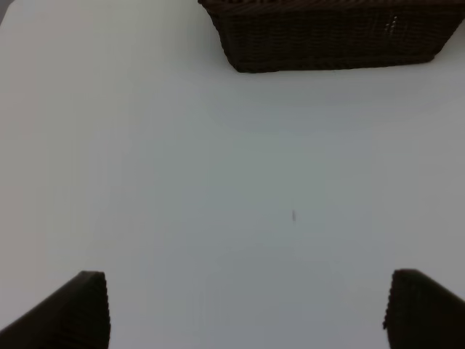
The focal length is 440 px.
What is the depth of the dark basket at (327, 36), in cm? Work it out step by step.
Physical size ~ 23.3 cm
Opposite edges: (219, 36), (450, 36)
Size in the image = 450 - 219 = 231 px
Distance = focal length * physical size / size in the image = 440 * 23.3 / 231 = 44.4 cm
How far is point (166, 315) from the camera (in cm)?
33.8
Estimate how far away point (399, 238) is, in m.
0.38
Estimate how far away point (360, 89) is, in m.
0.48
